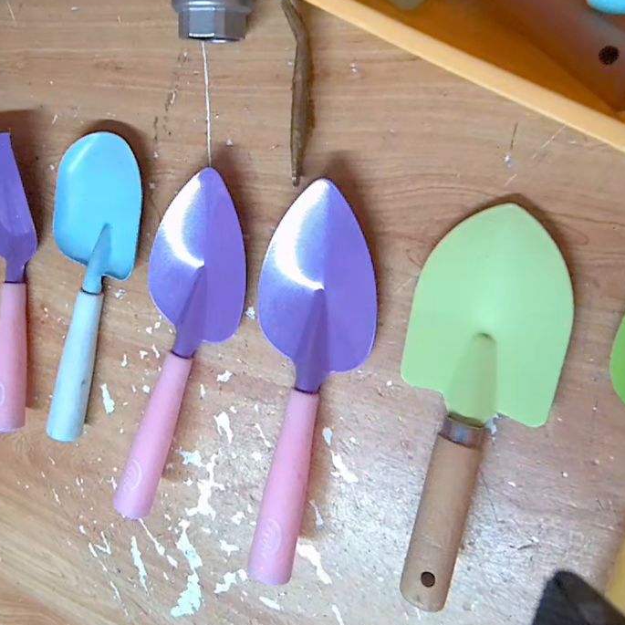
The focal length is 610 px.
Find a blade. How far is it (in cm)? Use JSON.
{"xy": [199, 244], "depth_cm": 37.0}
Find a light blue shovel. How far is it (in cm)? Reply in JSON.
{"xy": [95, 176], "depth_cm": 40.6}
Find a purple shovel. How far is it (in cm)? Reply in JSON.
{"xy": [320, 283], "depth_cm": 33.9}
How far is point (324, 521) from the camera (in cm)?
36.5
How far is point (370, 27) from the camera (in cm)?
24.6
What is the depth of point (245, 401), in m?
0.381
